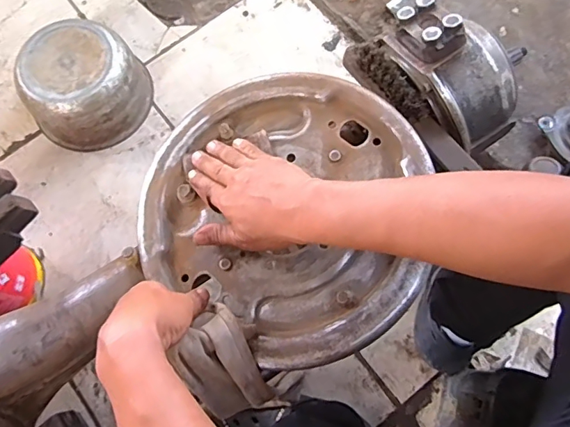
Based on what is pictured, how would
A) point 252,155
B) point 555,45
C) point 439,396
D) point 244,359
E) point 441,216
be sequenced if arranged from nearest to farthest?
point 441,216, point 244,359, point 252,155, point 439,396, point 555,45

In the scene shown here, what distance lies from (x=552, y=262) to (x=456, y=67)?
0.906ft

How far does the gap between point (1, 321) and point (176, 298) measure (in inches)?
8.06

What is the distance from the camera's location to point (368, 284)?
45.0 cm

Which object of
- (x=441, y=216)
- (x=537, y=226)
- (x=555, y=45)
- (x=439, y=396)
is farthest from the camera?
(x=555, y=45)

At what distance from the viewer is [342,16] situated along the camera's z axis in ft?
3.183

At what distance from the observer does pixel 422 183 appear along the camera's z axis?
342 mm

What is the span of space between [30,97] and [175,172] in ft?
1.493

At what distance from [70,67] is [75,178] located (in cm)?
20.1

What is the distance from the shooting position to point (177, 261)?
0.486 meters

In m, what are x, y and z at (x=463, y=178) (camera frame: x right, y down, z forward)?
(0.125, -0.025, 0.330)

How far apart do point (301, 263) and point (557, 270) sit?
22.7 cm

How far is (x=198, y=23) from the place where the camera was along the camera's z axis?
38.69 inches

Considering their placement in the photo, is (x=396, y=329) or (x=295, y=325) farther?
(x=396, y=329)

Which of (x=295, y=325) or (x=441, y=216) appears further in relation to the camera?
(x=295, y=325)

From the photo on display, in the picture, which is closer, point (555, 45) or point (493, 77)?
point (493, 77)

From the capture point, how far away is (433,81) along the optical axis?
1.614ft

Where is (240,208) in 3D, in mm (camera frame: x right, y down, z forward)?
(-40, -5, 424)

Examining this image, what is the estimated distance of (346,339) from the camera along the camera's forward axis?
422 mm

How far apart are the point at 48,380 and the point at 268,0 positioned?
826 millimetres

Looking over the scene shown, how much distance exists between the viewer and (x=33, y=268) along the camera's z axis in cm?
79.9

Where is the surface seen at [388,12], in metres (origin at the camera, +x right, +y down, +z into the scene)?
(0.213, -0.413, 0.966)

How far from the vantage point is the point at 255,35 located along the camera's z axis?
0.960 metres
